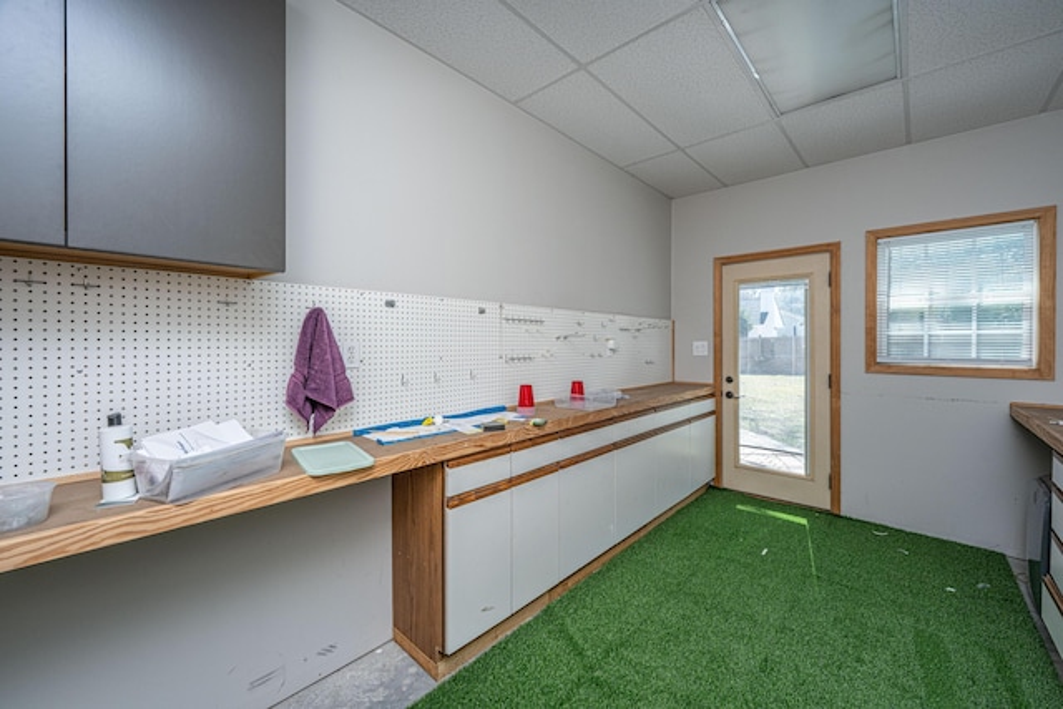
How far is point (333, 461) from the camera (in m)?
1.380
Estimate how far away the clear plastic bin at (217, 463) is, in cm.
106.7
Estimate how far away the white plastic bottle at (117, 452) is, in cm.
107.0
